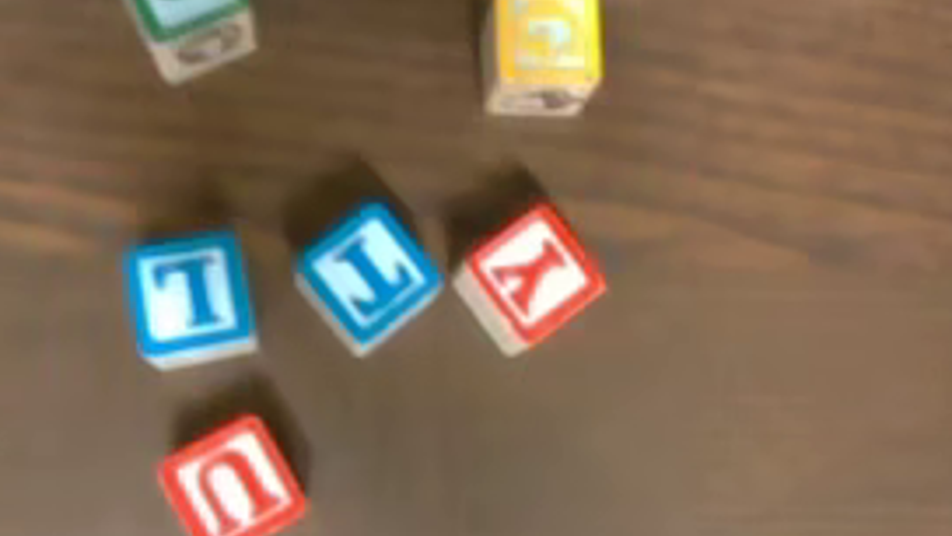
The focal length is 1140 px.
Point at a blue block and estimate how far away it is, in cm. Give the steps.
Pixel: (187, 271)
Endpoints: (180, 241), (201, 358)
Size in pixels = √((201 − 180)² + (358 − 241)²) = 119 px
Actual size ≈ 3.2 cm
Depth = focal length × actual size / size in pixels = 1140 × 3.2 / 119 = 30.7 cm
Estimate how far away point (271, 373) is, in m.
0.339
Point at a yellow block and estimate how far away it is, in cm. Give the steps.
Pixel: (547, 8)
Endpoints: (498, 35), (600, 35)
Size in pixels = 600 − 498 = 102 px
Actual size ≈ 3.0 cm
Depth = focal length × actual size / size in pixels = 1140 × 3.0 / 102 = 33.5 cm
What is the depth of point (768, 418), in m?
0.359
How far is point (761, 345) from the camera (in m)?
0.361
